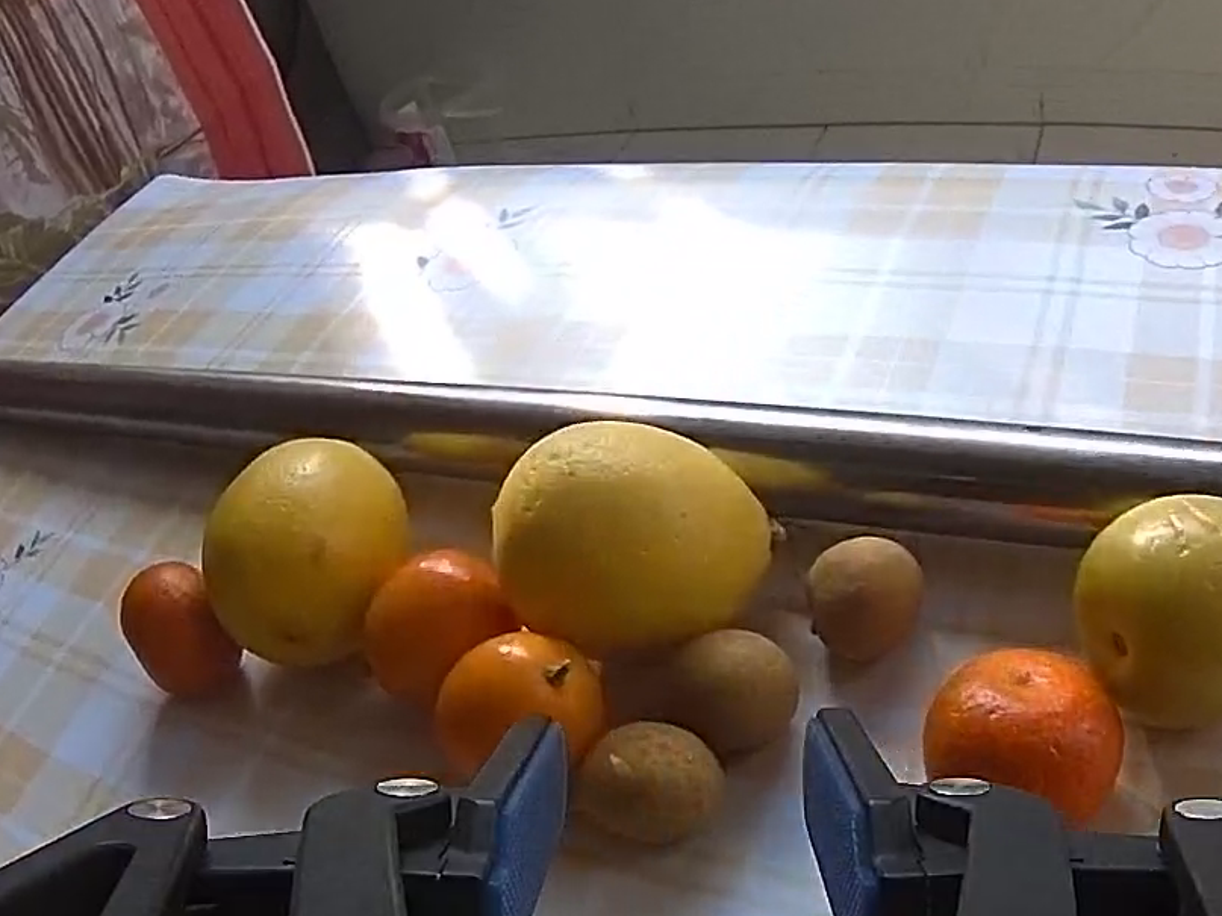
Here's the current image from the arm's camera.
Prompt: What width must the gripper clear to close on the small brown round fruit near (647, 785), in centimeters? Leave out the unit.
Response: 3

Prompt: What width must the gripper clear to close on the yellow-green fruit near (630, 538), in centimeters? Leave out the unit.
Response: 6

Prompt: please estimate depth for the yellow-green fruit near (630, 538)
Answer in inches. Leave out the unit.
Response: 9

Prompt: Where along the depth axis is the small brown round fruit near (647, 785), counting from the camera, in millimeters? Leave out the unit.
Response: 222

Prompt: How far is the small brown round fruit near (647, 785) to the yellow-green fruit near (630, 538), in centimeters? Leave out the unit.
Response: 5

